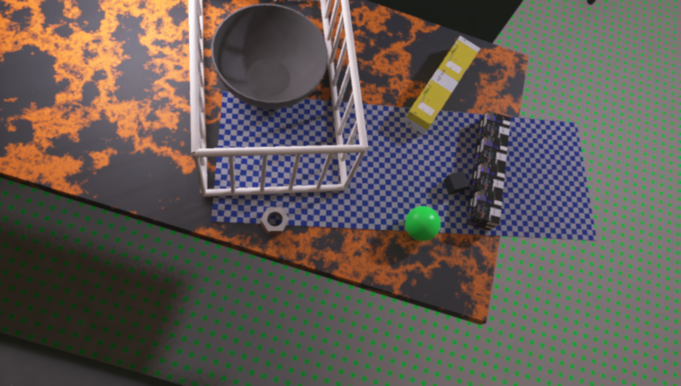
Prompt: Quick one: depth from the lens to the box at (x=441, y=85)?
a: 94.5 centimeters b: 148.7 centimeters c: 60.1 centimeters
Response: a

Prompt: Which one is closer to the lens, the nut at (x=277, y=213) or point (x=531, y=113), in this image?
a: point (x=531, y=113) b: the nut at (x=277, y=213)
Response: b

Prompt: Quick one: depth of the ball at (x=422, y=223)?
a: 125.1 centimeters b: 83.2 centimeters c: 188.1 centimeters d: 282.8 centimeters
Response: b

